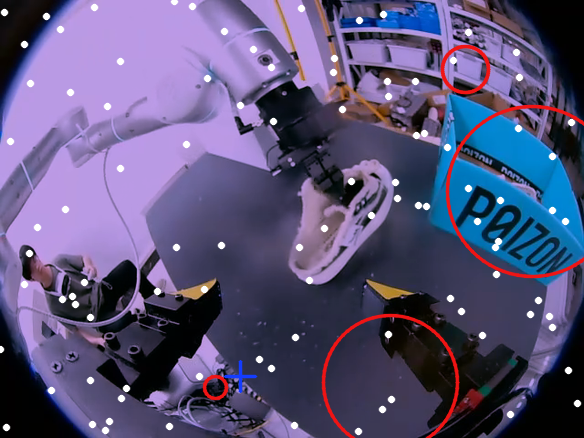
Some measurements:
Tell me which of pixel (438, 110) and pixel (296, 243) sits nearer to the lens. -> Pixel (296, 243) is closer.
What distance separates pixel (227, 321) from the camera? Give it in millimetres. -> Its depth is about 297 mm.
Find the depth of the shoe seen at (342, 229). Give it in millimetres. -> 262 mm, roughly.
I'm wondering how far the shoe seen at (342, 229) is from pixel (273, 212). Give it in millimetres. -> approx 190 mm
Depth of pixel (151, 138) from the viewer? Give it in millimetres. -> About 1073 mm from the camera.
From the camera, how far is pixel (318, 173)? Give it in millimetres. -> 274 mm or so.
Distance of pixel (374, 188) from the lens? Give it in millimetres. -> I'd estimate 285 mm.
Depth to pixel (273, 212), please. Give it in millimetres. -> 413 mm or so.
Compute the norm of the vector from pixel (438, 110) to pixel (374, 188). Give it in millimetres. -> Roughly 1765 mm.
